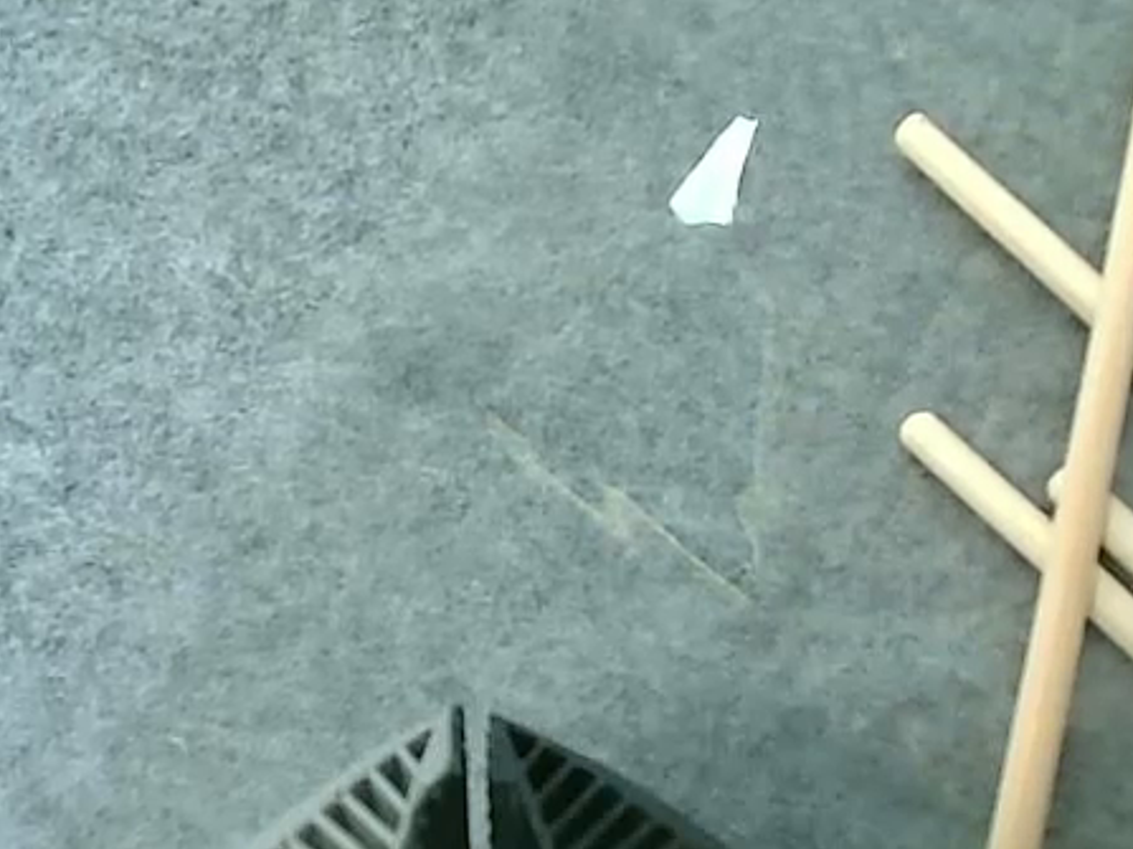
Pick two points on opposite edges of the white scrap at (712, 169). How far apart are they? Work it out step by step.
True span ≈ 1.3 cm
Edge pixels: (697, 225), (723, 129)
Apparent span = √((723 − 697)² + (225 − 129)²) = 99 px
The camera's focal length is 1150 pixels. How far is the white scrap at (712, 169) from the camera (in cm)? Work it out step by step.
Distance from the camera = focal length × true span / apparent span = 1150 × 1.3 / 99 = 15.1 cm
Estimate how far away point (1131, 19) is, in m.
0.148
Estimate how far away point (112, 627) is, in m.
0.154
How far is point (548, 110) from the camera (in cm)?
15.6
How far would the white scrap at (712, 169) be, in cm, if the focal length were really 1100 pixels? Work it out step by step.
Distance from the camera = focal length × true span / apparent span = 1100 × 1.3 / 99 = 14.4 cm
